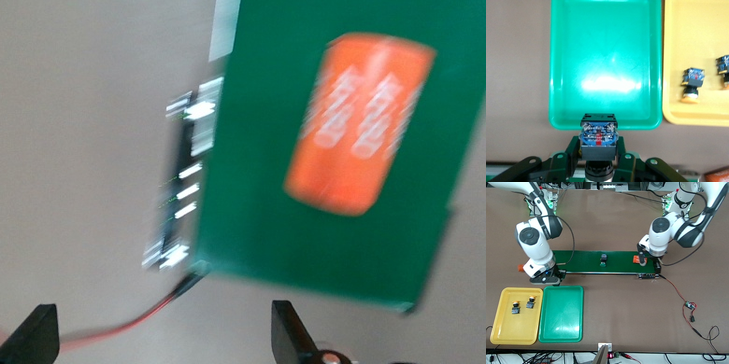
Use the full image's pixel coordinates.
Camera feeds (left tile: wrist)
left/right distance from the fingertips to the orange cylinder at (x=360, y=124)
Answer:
Roughly 10.5cm right for the orange cylinder at (x=360, y=124).
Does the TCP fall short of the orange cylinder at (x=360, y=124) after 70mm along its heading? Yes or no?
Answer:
no
